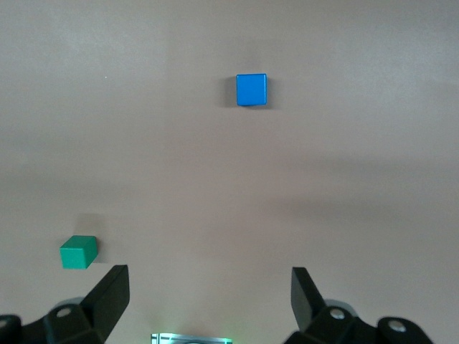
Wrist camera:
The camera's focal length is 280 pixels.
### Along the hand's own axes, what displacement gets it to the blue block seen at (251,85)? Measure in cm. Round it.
5 centimetres to the right, 17 centimetres up and 31 centimetres forward

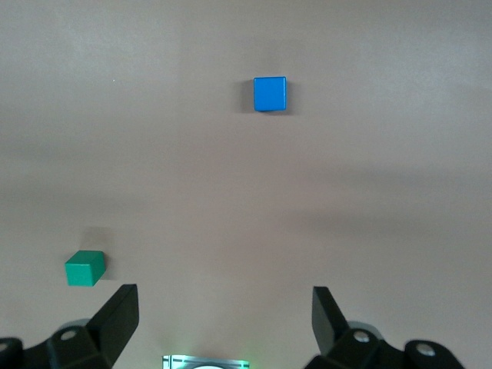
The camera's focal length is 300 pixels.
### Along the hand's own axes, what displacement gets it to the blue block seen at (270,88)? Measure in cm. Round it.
5 centimetres to the right, 17 centimetres up and 31 centimetres forward

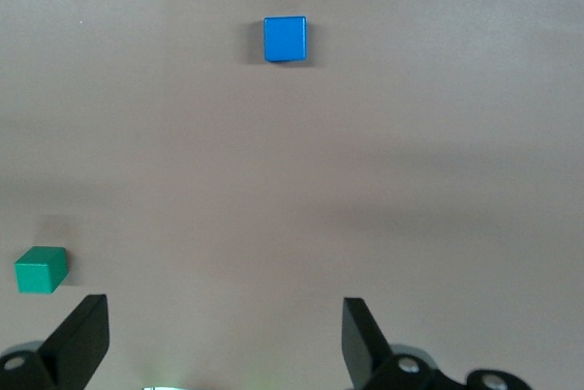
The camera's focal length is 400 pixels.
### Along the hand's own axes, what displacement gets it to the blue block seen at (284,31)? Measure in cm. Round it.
5 centimetres to the right, 18 centimetres up and 32 centimetres forward

